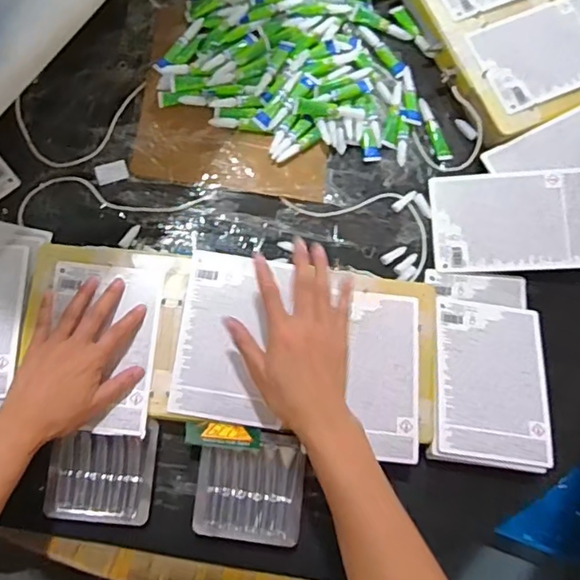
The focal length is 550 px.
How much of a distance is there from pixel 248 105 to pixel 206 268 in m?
0.216

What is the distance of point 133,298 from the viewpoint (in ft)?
1.843

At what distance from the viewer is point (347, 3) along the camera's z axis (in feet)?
2.318

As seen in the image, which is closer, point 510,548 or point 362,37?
point 362,37

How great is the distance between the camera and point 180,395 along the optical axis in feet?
1.781

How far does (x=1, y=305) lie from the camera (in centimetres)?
54.7

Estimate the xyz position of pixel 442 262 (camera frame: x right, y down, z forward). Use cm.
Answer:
(17.3, -3.2, 66.2)

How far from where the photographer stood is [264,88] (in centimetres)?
65.4

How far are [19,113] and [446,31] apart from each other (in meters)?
0.524

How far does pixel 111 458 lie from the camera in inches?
21.58

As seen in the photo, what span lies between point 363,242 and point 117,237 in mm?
286

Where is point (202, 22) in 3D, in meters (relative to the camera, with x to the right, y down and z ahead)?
(-0.109, -0.328, 0.665)

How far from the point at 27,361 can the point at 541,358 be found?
537mm

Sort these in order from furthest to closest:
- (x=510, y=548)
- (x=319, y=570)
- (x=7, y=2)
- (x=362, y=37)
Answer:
(x=510, y=548) → (x=362, y=37) → (x=319, y=570) → (x=7, y=2)

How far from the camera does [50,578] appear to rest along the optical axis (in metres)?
1.003

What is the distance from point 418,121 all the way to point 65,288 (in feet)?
1.506

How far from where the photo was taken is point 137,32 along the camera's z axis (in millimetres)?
672

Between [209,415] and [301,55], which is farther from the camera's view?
[301,55]

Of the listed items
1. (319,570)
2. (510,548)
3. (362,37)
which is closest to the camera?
(319,570)

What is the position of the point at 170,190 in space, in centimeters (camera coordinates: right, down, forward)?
(-14.1, -11.7, 63.3)

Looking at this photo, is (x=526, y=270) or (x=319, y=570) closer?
(x=319, y=570)

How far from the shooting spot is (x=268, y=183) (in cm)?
64.7

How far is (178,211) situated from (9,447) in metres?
0.312
